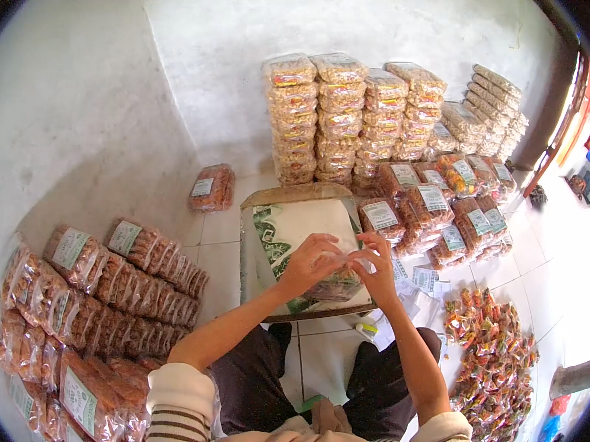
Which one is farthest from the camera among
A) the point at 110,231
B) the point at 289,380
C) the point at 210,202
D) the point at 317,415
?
the point at 210,202

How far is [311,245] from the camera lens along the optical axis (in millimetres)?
390

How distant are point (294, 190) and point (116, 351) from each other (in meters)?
0.716

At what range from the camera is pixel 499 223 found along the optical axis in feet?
2.023

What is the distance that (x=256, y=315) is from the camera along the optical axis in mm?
346

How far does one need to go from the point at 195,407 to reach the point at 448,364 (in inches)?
33.85

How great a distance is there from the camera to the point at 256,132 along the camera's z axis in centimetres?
97.4

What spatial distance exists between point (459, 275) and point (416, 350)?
68.7cm

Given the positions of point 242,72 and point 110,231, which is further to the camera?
point 242,72

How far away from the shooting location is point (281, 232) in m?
0.724

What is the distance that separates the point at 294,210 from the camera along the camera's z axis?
764mm

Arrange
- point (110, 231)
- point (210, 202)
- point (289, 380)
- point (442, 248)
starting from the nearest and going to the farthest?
point (110, 231) → point (289, 380) → point (442, 248) → point (210, 202)

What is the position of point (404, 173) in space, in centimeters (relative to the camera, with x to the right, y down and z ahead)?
(41.4, -18.1, 77.4)

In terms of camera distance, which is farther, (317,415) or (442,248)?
(442,248)

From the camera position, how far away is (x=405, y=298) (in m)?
0.733

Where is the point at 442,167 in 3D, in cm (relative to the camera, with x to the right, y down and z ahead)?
(61.9, -23.1, 78.6)

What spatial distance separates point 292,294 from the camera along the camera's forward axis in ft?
1.234

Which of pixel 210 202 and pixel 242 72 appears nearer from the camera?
pixel 242 72

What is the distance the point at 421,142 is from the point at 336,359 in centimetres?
87.1

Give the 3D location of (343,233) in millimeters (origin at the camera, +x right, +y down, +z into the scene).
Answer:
(152, 38, 706)

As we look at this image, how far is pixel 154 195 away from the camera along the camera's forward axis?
2.412 ft

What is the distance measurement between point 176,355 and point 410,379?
0.376 m

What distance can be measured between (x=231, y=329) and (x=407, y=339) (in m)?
0.292
